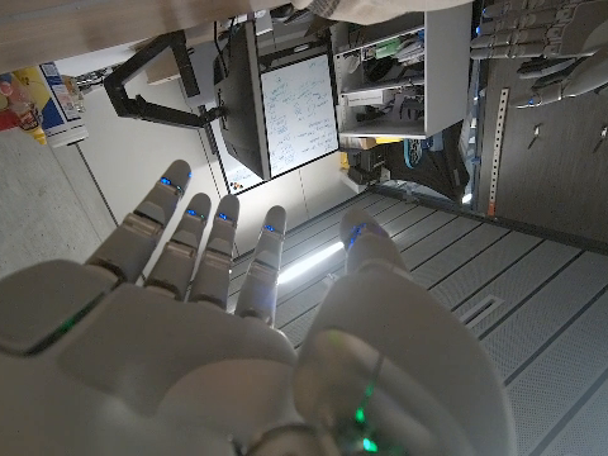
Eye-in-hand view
**How far is the spot at 381,96 from where the picture was taken?**
Maybe 2.51m.

**Tell me whether the spot at 446,288 is closer to the camera than the spot at 471,164. Answer yes or no.**
yes

**Can you tell how far the spot at 488,198 is from the camera?**
Maybe 2.64m.

**Would you say the spot at 504,324 is behind the spot at 500,20, depth-wise, from the camera's view? Answer yes or no.**
yes

**Depth reading at the spot at 203,67?**
It's roughly 1.32m from the lens.

